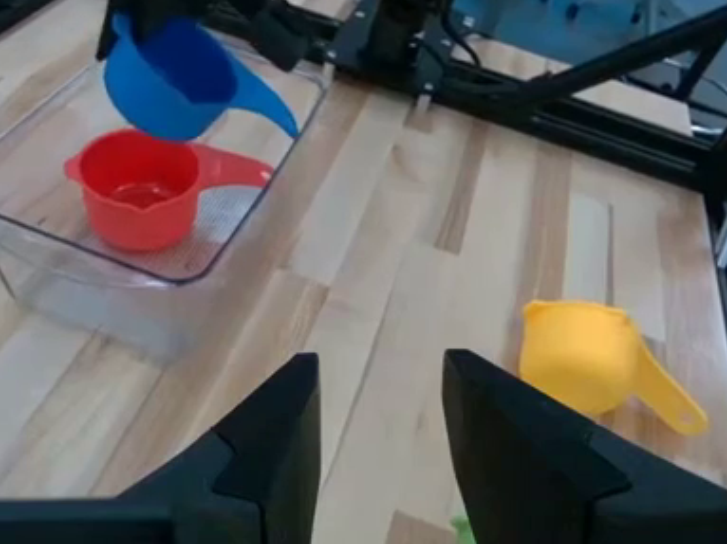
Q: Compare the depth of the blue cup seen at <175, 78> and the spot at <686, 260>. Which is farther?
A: The spot at <686, 260>
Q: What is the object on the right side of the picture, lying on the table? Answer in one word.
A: Cup
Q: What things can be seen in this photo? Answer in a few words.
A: Blue, red and yellow measuring cups, clear bin, black gripper, black metal frame
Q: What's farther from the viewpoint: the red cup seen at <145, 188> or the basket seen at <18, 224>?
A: The red cup
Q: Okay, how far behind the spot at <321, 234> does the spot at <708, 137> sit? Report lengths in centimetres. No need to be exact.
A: 24 cm
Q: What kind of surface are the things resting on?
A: They are on a light wooden tabletop made of joined planks.
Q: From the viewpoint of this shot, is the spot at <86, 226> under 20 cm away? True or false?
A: False
